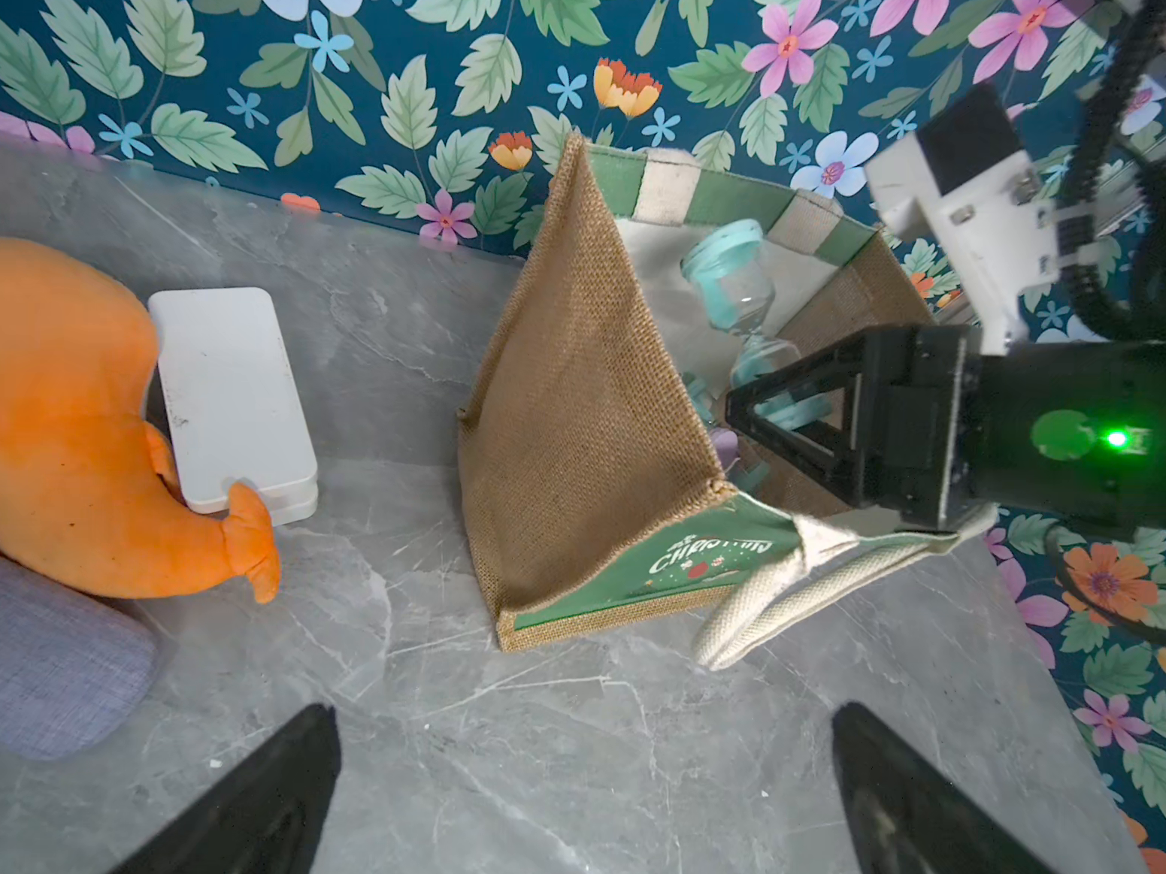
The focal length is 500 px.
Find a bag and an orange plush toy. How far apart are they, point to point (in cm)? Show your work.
Bag: at (614, 531), depth ≈ 22.2 cm
Orange plush toy: at (23, 337), depth ≈ 23.7 cm
Gap in the image plane ≈ 29.0 cm
Depth gap = 23.7 - 22.2 = 1.5 cm
Straight-line distance = sqrt(gap in the image plane^2 + depth gap^2) = sqrt(29.0^2 + 1.5^2) = 29.0 cm
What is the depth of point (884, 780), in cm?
8.0
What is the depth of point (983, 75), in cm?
47.8
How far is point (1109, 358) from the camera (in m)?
0.153
